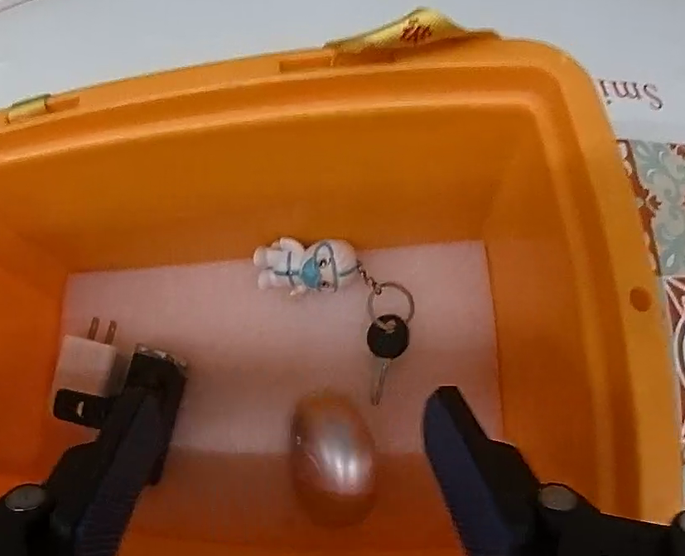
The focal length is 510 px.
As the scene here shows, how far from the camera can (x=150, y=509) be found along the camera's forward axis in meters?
0.24

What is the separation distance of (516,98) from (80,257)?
246 mm

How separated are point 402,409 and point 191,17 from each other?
367mm

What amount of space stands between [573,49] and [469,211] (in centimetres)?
21.8

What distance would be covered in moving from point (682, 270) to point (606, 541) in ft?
0.89

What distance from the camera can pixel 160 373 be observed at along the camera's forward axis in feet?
0.79

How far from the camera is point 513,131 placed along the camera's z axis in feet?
0.59

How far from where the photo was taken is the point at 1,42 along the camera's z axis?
43.3 centimetres

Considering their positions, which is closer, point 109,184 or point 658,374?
point 658,374

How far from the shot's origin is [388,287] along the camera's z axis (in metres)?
0.27

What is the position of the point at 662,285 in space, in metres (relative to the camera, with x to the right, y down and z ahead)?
(0.198, 0.006, 0.271)

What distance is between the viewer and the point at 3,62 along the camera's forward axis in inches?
16.38

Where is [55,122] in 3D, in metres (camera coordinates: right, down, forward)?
(-0.112, -0.062, 0.173)

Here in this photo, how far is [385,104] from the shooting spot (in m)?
0.17

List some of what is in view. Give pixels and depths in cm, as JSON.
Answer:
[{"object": "black clip-like holder", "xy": [150, 374], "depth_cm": 23.9}, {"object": "silver ball", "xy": [334, 461], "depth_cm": 21.7}, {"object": "white plug adapter", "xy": [84, 362], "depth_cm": 24.7}, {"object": "orange bin", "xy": [598, 192], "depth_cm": 13.7}, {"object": "black key", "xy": [388, 337], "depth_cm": 25.4}]

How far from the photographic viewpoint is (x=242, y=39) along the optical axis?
0.38 meters

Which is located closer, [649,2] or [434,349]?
[434,349]

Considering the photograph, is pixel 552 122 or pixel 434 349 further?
pixel 434 349
